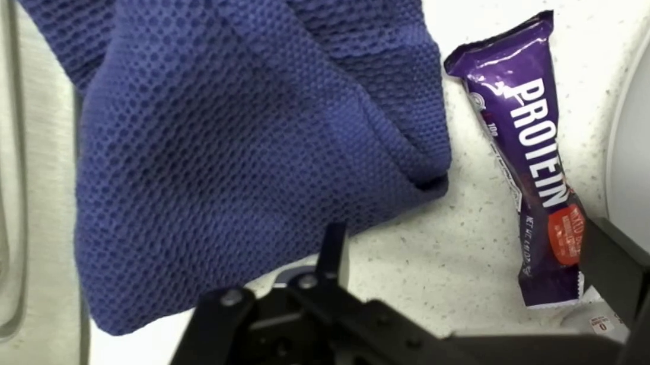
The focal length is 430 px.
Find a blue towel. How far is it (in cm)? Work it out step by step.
Pixel: (264, 133)
Edge pixels: (81, 152), (439, 62)
Size in the image = sqrt((439 - 81)^2 + (152 - 62)^2) = 369 px
Real size: about 15.9 cm
Depth = focal length * real size / size in the image = 430 * 15.9 / 369 = 18.5 cm
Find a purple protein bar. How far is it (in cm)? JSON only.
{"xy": [502, 65], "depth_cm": 18.6}
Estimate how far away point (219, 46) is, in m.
0.167
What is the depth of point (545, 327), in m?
0.265
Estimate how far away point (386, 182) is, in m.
0.190
